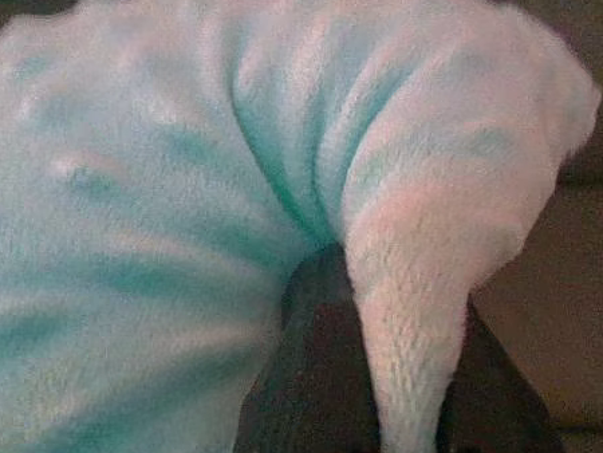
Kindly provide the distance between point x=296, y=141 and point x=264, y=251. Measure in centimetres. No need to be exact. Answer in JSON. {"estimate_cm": 2}
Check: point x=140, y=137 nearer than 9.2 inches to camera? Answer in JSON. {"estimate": true}
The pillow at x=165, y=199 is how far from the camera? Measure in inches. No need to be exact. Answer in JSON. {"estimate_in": 4}
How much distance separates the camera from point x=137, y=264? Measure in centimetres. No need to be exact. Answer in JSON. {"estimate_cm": 9}
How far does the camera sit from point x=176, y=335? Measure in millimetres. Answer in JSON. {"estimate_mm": 84}
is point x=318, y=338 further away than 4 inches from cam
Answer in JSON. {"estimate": false}
